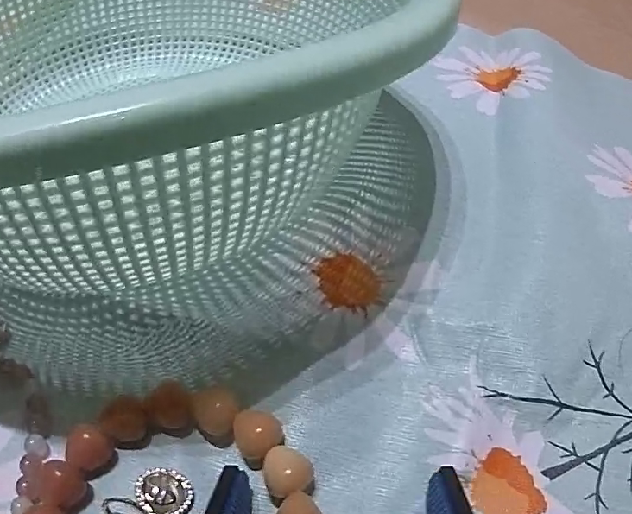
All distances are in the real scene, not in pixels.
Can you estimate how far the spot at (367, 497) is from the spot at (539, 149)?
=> 152 mm
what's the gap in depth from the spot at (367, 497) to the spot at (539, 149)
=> 86 mm
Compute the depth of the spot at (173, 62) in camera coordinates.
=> 239 mm
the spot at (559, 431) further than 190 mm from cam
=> no
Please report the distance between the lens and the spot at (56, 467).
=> 109 mm
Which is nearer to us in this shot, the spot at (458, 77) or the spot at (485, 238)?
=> the spot at (485, 238)
